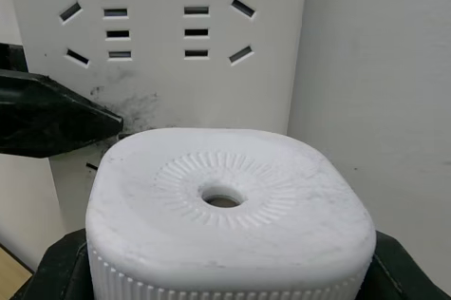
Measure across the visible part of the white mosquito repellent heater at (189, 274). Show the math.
Actual span ≈ 5.1 cm
Edge pixels: (90, 274), (366, 274)
Apparent span = 366 - 90 = 276 px
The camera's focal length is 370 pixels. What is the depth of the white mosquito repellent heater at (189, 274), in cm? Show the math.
Distance = focal length · actual span / apparent span = 370 · 5.1 / 276 = 6.8 cm
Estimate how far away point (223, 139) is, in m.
0.097
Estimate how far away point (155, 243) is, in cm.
6.2
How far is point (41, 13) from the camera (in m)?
0.108
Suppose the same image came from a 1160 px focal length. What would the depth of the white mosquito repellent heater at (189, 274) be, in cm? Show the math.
Distance = focal length · actual span / apparent span = 1160 · 5.1 / 276 = 21.4 cm
